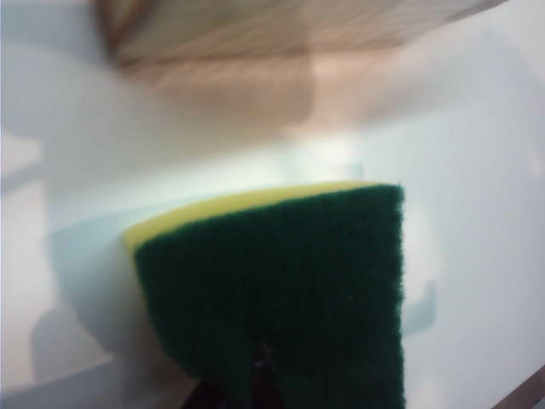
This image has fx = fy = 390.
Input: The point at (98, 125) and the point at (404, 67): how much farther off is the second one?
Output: 4.3 centimetres
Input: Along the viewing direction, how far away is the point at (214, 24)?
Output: 7.3 centimetres
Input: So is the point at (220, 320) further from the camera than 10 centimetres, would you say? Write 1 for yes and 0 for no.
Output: 0
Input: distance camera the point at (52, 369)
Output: 9.1 centimetres
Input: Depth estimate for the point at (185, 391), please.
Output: 10.7 centimetres
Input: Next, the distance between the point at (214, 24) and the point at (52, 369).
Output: 8.5 centimetres
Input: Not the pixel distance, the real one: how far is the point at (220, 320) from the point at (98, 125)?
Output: 5.3 centimetres
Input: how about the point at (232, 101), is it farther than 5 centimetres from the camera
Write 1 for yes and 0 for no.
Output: 1
